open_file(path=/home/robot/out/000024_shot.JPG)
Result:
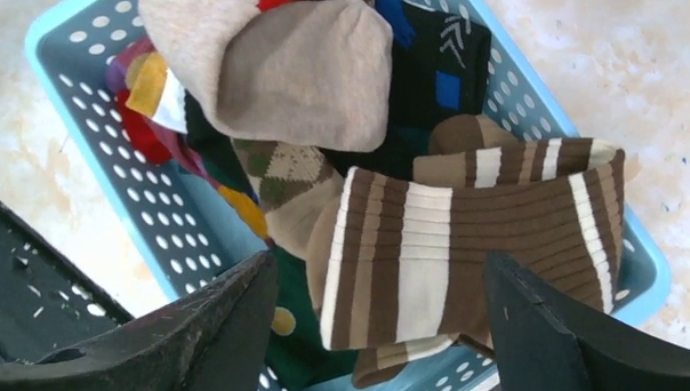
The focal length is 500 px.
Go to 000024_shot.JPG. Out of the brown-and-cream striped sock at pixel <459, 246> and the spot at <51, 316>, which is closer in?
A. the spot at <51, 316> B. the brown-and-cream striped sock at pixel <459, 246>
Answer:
B.
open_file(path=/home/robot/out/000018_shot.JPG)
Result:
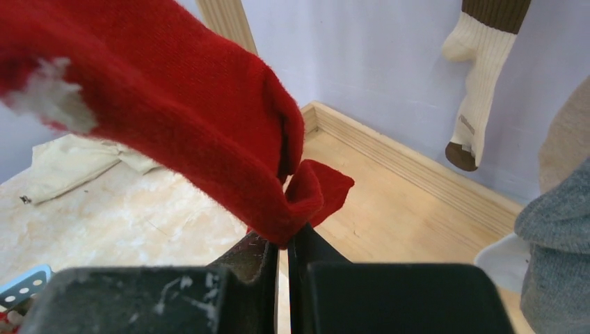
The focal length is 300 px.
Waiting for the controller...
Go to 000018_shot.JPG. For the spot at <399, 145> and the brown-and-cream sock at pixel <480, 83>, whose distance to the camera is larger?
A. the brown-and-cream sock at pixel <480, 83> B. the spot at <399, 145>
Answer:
B.
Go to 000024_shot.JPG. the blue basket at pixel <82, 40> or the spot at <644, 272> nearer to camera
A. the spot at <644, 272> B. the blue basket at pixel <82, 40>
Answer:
A.
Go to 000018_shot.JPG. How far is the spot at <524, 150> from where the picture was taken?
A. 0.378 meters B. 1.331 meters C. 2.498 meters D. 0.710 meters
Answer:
A.
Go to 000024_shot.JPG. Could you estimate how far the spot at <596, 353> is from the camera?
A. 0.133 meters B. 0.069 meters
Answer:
B.
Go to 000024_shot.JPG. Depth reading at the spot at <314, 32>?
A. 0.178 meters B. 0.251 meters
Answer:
B.
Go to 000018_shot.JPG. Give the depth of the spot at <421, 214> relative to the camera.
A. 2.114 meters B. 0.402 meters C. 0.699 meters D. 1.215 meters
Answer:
B.
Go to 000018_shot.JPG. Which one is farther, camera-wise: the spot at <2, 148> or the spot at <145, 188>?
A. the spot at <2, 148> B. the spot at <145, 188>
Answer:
A.
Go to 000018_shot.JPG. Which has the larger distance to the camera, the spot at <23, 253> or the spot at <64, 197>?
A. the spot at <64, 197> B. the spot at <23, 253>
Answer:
A.
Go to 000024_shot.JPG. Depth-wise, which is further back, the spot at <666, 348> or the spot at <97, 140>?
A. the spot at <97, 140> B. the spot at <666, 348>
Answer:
A.
